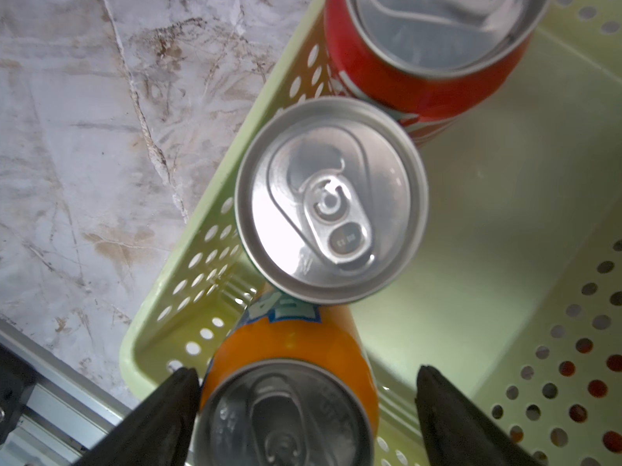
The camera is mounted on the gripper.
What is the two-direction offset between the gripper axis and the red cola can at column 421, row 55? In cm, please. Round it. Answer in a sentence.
It's 3 cm right and 10 cm up in the gripper's frame.
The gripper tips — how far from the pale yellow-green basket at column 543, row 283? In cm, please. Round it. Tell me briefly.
Something like 18 cm.
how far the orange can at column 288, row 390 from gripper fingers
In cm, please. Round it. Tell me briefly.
About 2 cm from the orange can at column 288, row 390.
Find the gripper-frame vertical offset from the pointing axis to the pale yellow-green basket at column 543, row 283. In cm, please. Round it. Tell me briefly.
It's 2 cm down in the gripper's frame.
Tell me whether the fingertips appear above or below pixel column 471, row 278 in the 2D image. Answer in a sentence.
In the 2D image, the fingertips are below pixel column 471, row 278.
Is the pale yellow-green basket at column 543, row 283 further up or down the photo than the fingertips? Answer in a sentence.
The pale yellow-green basket at column 543, row 283 is further up in the photo.
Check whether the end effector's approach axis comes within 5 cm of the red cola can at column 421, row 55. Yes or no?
No.
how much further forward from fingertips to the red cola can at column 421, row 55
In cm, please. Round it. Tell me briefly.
About 2 cm, forward only.
